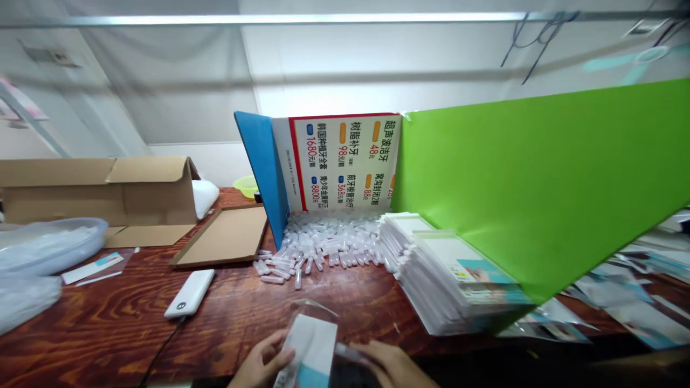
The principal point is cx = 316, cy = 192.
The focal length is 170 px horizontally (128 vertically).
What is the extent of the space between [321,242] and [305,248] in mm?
70

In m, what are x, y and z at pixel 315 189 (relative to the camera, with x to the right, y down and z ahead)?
(-0.004, -0.020, 0.823)

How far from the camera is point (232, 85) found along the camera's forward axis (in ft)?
4.97

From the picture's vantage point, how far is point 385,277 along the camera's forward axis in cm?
53.6

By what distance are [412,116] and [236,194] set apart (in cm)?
119.4

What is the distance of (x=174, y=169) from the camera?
0.77 meters

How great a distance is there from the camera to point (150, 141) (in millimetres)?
1662

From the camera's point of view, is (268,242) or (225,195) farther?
(225,195)

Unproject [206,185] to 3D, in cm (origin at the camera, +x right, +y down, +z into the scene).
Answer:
(-65.6, -6.0, 101.4)

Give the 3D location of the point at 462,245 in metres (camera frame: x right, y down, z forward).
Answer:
(0.340, 0.161, 0.393)

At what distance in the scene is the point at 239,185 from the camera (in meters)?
1.17

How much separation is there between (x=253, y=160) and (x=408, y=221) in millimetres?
521

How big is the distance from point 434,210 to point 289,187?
58.4 centimetres

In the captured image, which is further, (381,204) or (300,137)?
(381,204)

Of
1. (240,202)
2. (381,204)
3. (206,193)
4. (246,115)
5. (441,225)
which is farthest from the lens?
(240,202)

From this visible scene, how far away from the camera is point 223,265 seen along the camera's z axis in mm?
593

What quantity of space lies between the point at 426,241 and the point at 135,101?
2493 mm

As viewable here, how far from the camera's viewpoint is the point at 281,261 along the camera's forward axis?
1.947 feet

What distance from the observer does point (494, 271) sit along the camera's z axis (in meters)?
0.32

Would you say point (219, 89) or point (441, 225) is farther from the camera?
point (219, 89)

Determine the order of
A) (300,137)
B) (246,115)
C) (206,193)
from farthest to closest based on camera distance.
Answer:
(206,193), (300,137), (246,115)

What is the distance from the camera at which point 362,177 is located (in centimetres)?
78.3

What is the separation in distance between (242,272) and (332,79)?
1.80m
